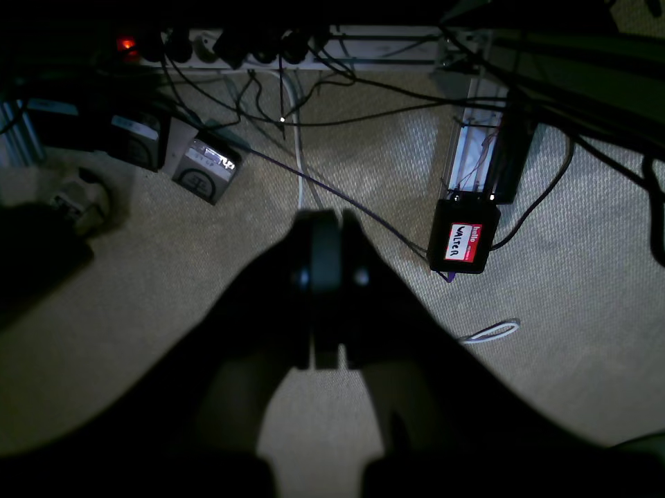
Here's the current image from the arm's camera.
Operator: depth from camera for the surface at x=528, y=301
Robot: Roughly 90.4 centimetres.
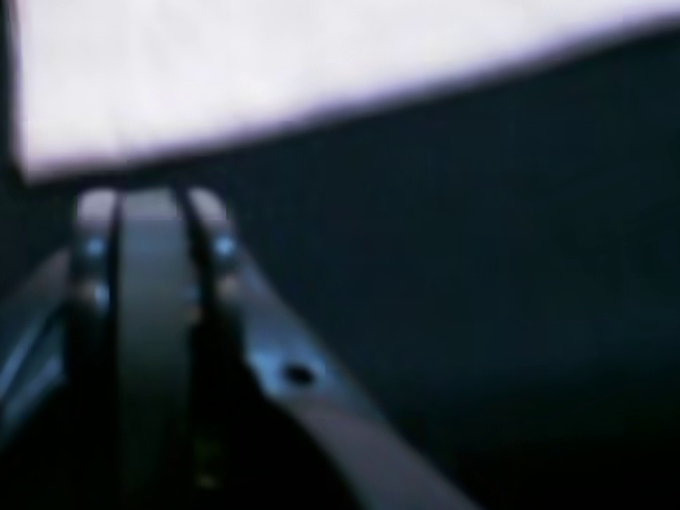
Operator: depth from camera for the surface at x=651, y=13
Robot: Roughly 16.4 centimetres.
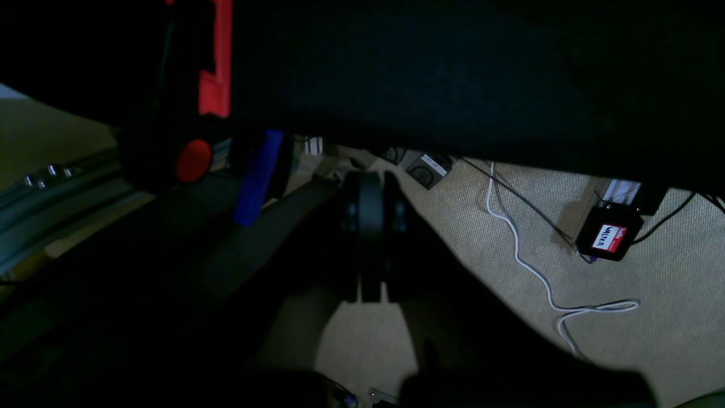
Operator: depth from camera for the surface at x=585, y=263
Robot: Roughly 89.0 centimetres.
